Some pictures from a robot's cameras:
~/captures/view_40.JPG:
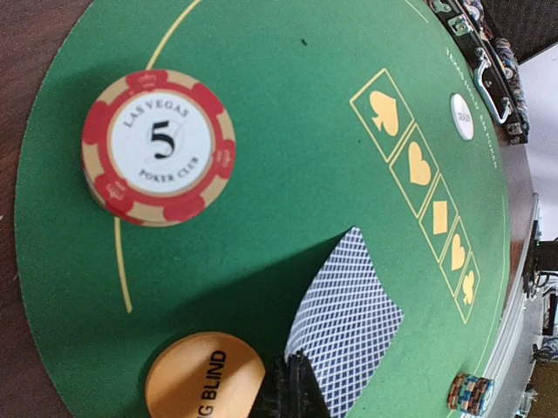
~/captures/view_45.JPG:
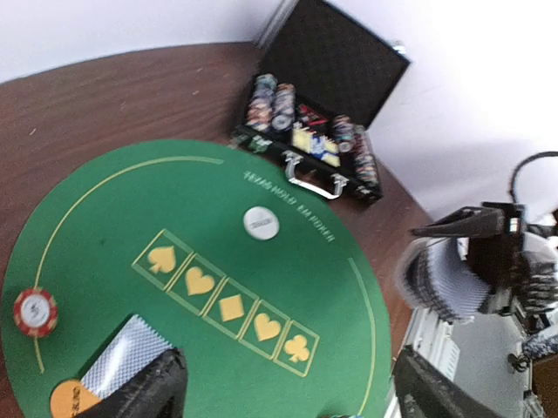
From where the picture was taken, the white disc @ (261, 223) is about 382 mm away.
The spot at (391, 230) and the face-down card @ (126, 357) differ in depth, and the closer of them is the face-down card @ (126, 357).
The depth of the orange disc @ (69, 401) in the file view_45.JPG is 166 mm.
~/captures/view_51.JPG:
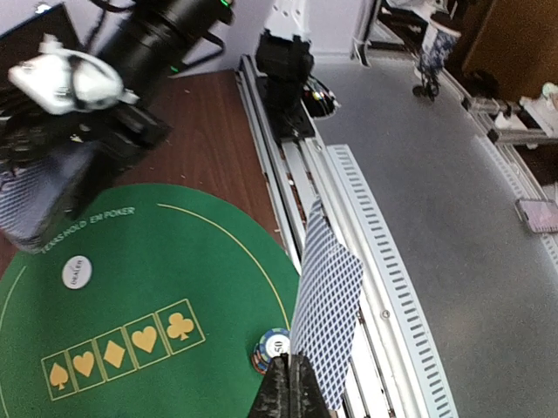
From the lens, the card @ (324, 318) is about 103 mm away.
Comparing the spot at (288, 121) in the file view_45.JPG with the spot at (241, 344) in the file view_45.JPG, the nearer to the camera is the spot at (241, 344) in the file view_45.JPG.
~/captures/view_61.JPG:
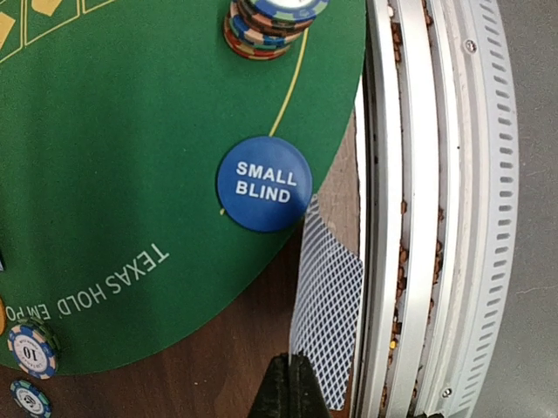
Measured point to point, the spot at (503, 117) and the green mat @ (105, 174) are 268 mm apart.
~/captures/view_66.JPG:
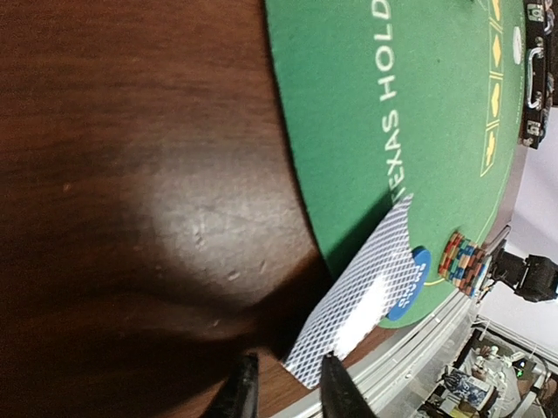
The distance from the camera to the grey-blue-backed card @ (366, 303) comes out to 121 mm.
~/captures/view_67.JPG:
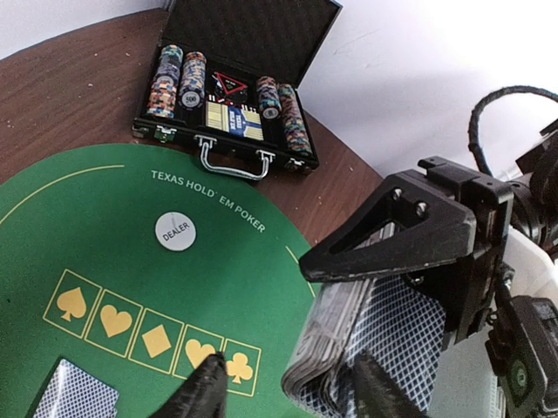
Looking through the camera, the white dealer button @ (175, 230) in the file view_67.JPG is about 315 mm away.
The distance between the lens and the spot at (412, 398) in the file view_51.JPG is 278 mm.
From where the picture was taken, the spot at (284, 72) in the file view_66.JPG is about 67 mm away.
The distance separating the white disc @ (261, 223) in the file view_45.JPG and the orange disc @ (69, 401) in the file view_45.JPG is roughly 301 mm.
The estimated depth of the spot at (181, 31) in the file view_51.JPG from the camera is 156 mm.
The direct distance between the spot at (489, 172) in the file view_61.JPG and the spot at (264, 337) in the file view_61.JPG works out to 190 mm.
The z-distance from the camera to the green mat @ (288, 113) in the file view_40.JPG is 125 mm.
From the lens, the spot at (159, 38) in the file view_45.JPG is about 479 mm away.
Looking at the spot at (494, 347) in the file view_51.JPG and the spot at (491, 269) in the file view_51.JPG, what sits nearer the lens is the spot at (494, 347) in the file view_51.JPG.
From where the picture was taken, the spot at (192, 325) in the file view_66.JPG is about 76 mm away.
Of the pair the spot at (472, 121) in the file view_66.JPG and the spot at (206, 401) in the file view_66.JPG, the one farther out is the spot at (472, 121) in the file view_66.JPG.
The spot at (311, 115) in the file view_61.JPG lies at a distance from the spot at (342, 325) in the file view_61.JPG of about 105 mm.
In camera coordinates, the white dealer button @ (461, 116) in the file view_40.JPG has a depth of 239 mm.
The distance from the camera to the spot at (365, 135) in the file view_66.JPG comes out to 95 mm.
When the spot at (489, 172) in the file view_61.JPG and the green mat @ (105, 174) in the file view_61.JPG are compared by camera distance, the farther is the spot at (489, 172) in the file view_61.JPG.
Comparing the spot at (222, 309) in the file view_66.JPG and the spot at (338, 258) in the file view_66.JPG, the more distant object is the spot at (338, 258) in the file view_66.JPG.
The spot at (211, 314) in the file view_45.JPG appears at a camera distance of 287 mm.
